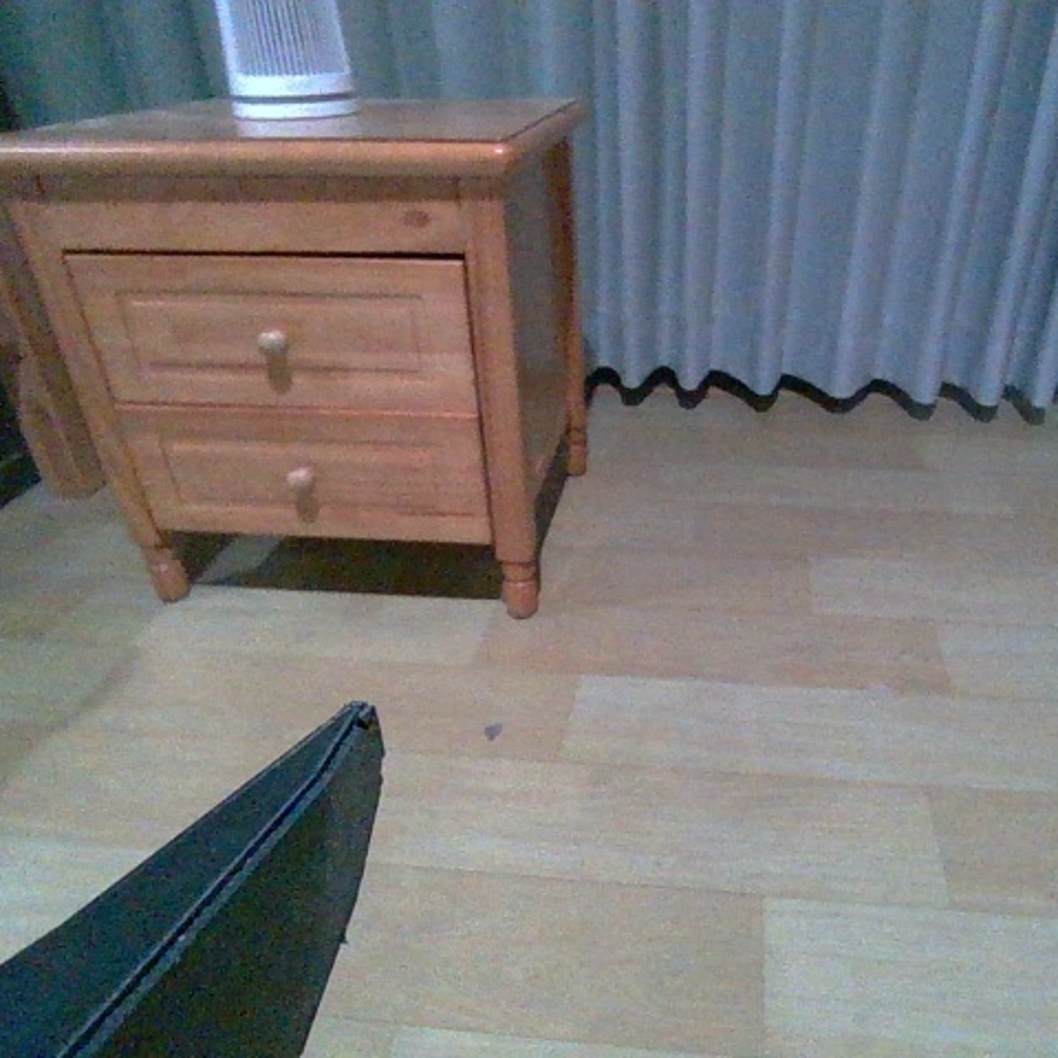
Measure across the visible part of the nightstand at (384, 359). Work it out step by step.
Real span ≈ 56.2 cm
Edges: (67, 359), (580, 359)
Span in the image = 580 − 67 = 513 px
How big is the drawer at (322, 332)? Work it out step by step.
Real span ≈ 35.9 cm
Edges: (89, 325), (468, 337)
Span in the image = √((468 − 89)² + (337 − 325)²) = 379 px
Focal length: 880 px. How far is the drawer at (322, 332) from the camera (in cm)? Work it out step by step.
Depth = focal length × real span / span in the image = 880 × 35.9 / 379 = 83.4 cm
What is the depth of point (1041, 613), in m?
1.018
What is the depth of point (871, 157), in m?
1.150
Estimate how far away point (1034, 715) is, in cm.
87.3
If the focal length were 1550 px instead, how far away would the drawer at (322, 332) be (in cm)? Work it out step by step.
Depth = focal length × real span / span in the image = 1550 × 35.9 / 379 = 146.8 cm
